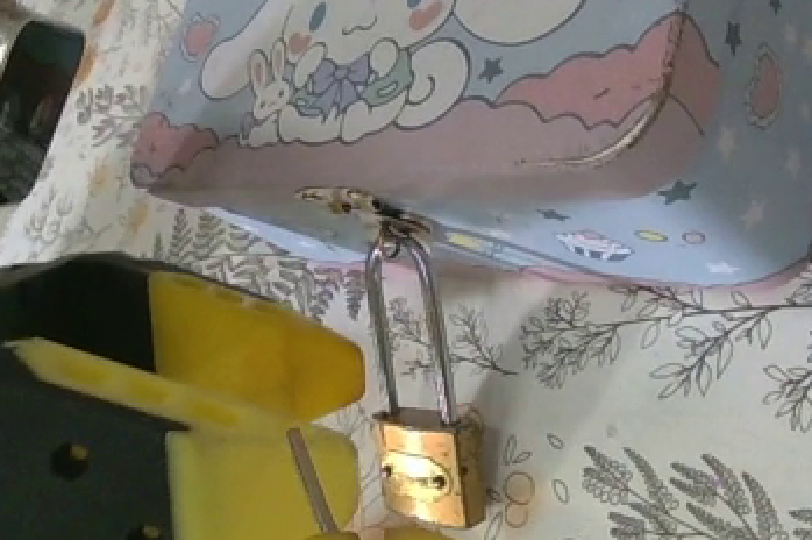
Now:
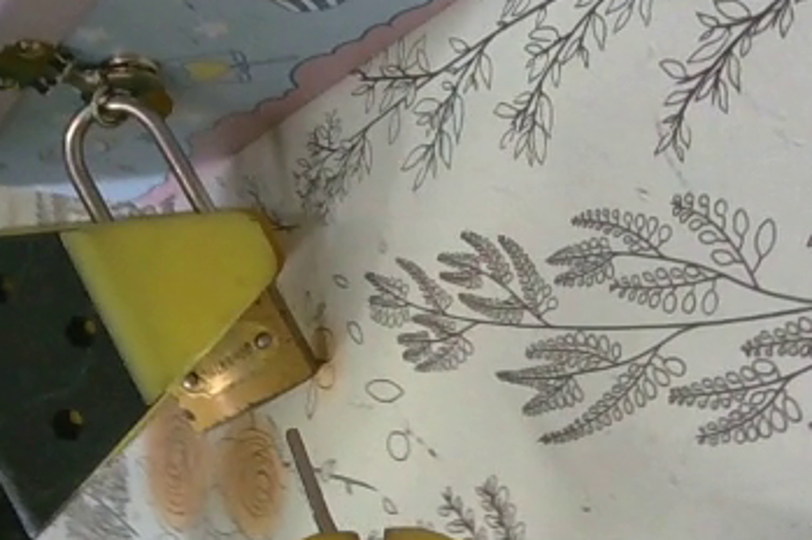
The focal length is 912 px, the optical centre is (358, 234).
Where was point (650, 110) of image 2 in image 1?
out of view
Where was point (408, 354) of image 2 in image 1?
[616, 532]
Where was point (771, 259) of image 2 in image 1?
out of view
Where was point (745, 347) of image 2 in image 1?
out of view
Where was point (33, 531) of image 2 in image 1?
out of view
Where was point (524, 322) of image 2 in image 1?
out of view
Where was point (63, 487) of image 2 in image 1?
moved
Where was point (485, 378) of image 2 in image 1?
out of view
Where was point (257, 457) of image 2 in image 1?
out of view
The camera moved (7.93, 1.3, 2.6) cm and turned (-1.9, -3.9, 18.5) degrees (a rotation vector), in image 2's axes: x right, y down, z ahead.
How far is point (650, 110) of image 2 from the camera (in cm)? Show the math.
Match in image 1: out of view, so can't triangulate
Estimated depth: about 13.4 cm
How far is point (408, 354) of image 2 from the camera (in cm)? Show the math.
Match in image 1: (616, 532)
Lens distortion: small
Without the rotation = (616, 532) rotated by (1.9, 3.9, -18.5) degrees = (759, 398)
Shift in x = 759 - 408 = 351 px
Pixels from centre = 759 - 358 = 401 px
Depth = (focal length * move right - pixels from centre * move ahead) / shift = (912 * 7.93 - 401 * 2.6) / 351 = (7232.16 - 1042.6) / 351 = 6189.56 / 351 = 17.6 cm
